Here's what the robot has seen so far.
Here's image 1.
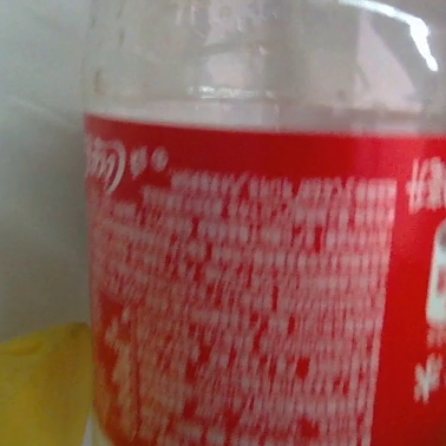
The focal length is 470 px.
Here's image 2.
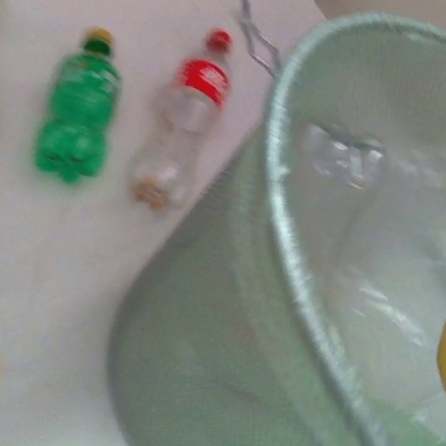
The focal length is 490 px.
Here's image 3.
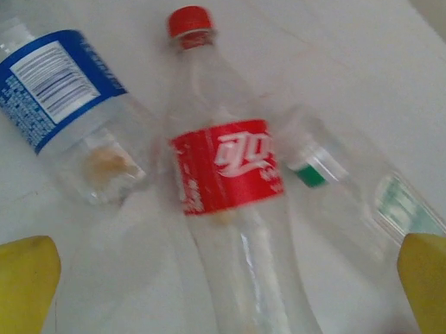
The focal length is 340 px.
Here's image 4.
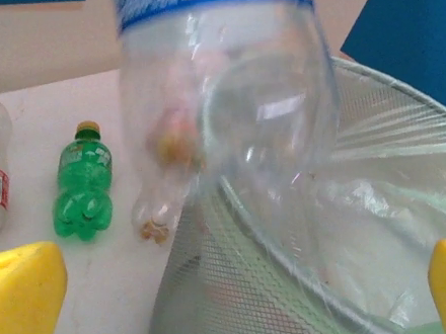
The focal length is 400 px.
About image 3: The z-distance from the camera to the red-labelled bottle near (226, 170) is 18.0 cm.
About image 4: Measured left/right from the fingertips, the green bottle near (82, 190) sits 17.2 cm to the left.
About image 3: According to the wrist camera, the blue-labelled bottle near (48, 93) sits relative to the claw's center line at 1.9 cm up.
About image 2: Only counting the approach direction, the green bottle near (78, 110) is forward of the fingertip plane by 31.9 cm.
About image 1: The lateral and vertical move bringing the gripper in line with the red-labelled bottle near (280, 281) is 0.2 cm to the right and 3.4 cm up.
